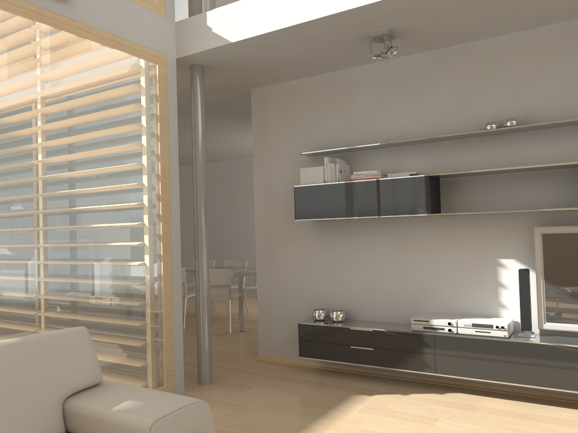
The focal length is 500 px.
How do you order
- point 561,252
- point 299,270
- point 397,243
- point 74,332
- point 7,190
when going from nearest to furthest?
point 74,332
point 7,190
point 561,252
point 397,243
point 299,270

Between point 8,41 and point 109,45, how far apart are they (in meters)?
0.73

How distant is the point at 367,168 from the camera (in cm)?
437

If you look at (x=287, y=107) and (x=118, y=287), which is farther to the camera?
(x=287, y=107)

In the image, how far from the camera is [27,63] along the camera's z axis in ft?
9.87

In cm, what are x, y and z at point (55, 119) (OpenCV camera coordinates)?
(-147, -61, 315)

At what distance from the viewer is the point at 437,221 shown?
13.3 ft

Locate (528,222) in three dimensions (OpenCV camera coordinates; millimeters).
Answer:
(1766, 44, 3698)

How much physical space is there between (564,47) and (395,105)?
129 cm

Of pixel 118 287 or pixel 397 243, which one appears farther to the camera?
pixel 397 243

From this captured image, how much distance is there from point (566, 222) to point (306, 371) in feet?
8.03

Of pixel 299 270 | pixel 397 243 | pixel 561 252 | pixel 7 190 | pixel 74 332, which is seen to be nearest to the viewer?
pixel 74 332

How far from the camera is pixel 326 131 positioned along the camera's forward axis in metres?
4.59

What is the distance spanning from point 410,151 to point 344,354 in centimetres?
177

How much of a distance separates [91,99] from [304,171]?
1824mm

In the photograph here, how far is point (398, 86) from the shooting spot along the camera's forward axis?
13.9 feet

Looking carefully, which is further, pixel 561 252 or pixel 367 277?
pixel 367 277

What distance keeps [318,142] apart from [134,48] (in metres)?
1.78

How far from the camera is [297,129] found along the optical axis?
4752 millimetres

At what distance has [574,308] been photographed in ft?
11.3

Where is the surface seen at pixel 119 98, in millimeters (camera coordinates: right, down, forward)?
(-1214, -846, 3581)

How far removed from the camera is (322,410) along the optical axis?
11.5 ft

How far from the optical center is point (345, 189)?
4.16 m
